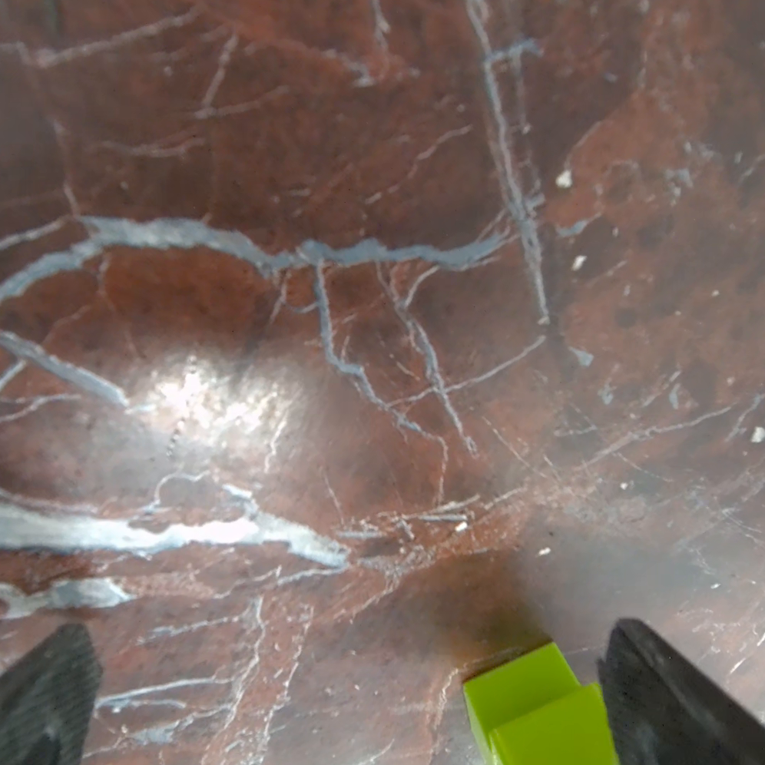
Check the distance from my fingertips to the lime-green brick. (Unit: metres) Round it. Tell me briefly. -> My estimate: 0.09 m.
